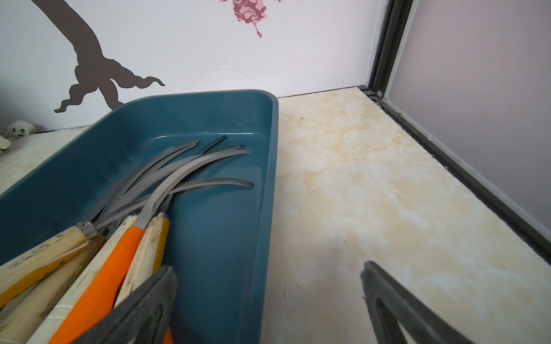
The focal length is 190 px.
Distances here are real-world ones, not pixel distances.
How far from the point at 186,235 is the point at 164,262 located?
0.030m

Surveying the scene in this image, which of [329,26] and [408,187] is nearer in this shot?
[408,187]

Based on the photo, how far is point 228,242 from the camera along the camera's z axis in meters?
0.200

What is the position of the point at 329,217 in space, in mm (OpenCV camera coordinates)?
(66, 51, 209)

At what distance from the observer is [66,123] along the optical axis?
1.457 feet

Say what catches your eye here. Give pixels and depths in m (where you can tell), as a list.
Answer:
- small sickles (118, 238): 0.178 m
- teal storage box (269, 184)

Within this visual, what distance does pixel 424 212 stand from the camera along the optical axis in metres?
0.206

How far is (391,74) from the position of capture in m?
0.420

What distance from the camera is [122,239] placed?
0.173 meters

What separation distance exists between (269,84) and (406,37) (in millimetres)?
281

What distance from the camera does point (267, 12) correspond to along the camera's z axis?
1.223 feet

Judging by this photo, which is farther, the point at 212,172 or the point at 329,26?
the point at 329,26

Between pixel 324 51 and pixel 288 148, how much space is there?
10.12 inches

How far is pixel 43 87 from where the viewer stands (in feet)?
1.311

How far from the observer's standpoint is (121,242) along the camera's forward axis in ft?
0.561

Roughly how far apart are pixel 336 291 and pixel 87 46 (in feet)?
1.816

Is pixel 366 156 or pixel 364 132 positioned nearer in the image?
pixel 366 156

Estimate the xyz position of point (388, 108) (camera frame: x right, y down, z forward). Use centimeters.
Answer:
(25.2, -11.5, 40.7)
